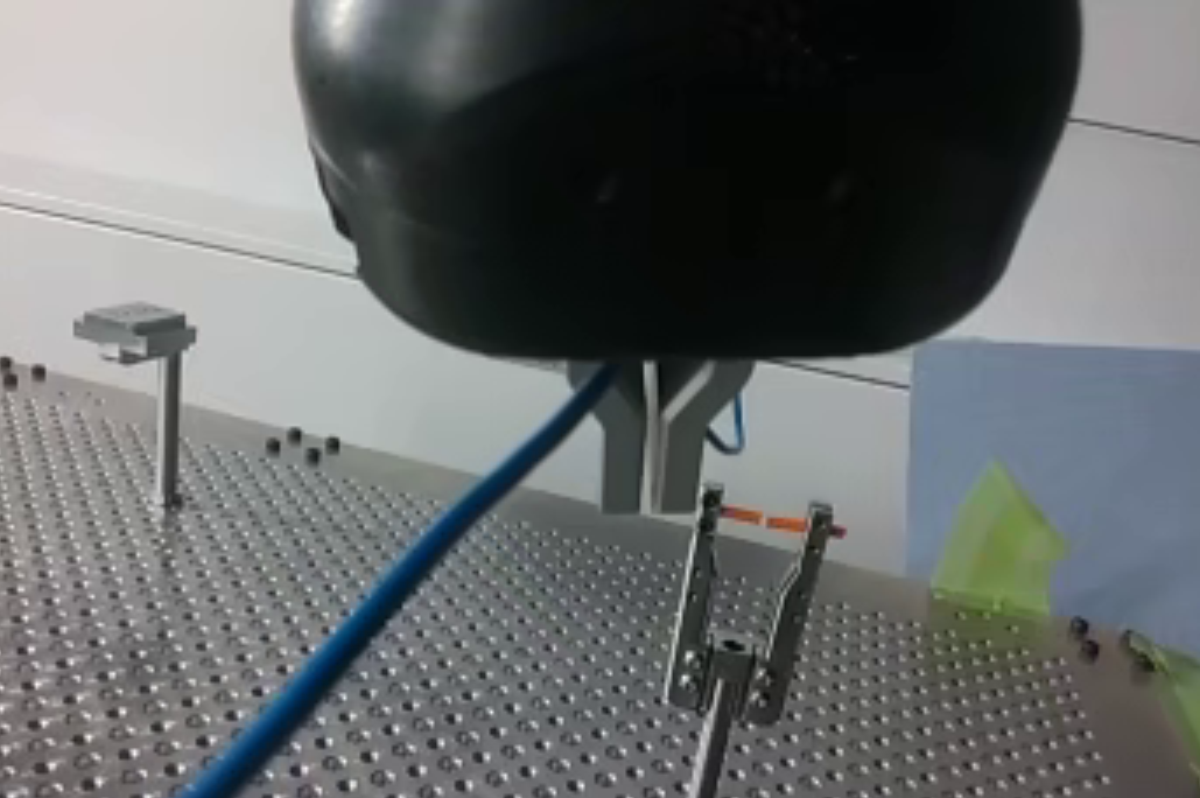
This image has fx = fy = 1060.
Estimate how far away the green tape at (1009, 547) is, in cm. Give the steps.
True span: about 6.3 cm
Opposite edges: (956, 524), (1055, 559)
Span in pixels = sqrt((1055 - 956)^2 + (559 - 524)^2) = 105 px
Depth = focal length * true span / span in pixels = 1060 * 6.3 / 105 = 63.6 cm
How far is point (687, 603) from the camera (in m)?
0.283
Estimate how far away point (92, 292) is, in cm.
131.2
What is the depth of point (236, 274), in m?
1.251
